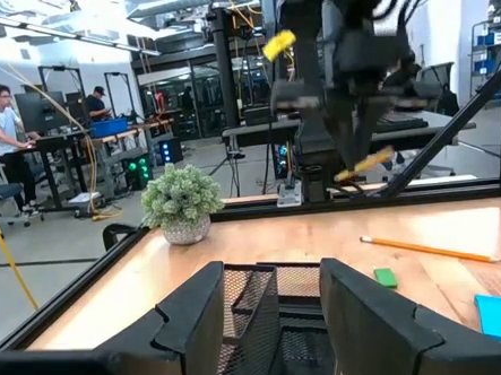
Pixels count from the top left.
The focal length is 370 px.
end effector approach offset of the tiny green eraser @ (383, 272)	32 centimetres.
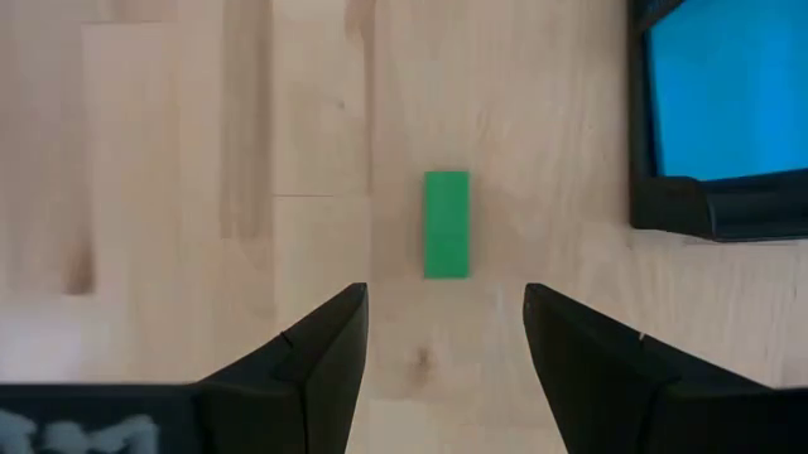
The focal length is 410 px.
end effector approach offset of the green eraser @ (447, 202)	8 centimetres.
